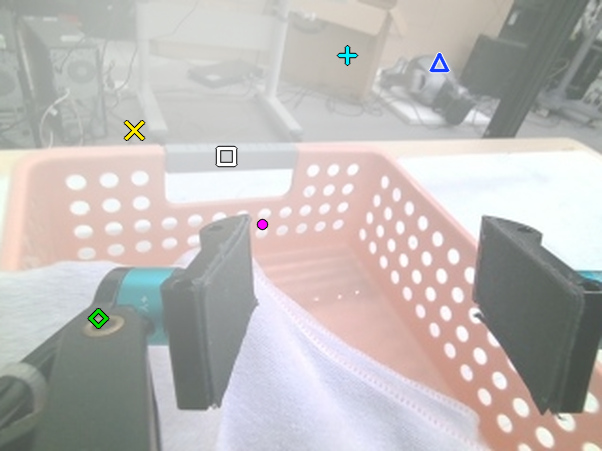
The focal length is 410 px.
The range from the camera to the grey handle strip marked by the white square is 0.8 ft.
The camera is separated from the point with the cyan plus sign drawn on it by 7.4 ft.
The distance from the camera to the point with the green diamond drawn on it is 0.2 ft.
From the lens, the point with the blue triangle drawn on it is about 8.1 ft away.
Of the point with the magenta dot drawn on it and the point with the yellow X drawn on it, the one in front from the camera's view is the point with the magenta dot drawn on it.
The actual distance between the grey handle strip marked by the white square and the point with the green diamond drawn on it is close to 0.6 ft.
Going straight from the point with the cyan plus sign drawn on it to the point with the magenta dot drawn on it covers 7.2 ft.
